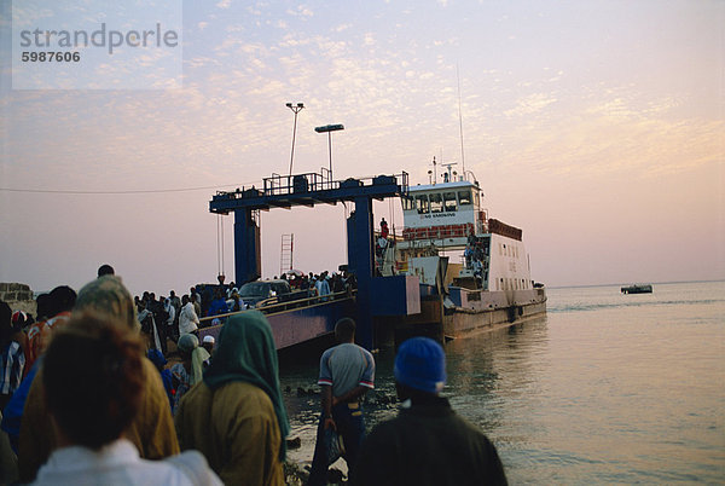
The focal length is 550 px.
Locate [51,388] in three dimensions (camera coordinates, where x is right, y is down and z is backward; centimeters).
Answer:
(-82, 38, -145)

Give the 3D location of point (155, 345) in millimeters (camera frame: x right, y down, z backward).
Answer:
(-5037, 2482, -13406)

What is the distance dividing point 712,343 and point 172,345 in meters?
22.8

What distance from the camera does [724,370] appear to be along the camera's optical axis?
17.2 meters

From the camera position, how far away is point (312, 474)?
220 inches

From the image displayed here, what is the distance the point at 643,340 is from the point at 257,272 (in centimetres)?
1921

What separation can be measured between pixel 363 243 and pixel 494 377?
6630 millimetres

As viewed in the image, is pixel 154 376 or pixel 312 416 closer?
pixel 154 376

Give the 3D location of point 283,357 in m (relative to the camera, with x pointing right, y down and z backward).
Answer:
(-3.11, 4.48, -21.64)

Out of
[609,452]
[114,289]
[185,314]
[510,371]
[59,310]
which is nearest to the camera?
[114,289]

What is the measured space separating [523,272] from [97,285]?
41431 mm

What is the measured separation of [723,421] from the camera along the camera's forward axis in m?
11.0

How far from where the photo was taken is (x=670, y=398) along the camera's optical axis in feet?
43.5

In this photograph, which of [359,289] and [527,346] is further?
[527,346]

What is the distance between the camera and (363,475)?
2283 millimetres

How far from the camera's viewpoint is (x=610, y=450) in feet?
30.2

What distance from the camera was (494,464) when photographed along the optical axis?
237 centimetres

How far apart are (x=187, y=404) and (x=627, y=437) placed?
31.3ft

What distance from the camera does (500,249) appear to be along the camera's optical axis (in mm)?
34469

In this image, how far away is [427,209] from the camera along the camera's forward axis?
1351 inches

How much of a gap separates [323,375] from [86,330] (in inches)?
168

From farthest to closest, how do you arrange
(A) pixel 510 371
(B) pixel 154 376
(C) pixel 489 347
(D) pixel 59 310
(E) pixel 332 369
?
1. (C) pixel 489 347
2. (A) pixel 510 371
3. (E) pixel 332 369
4. (D) pixel 59 310
5. (B) pixel 154 376

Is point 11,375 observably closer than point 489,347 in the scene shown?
Yes
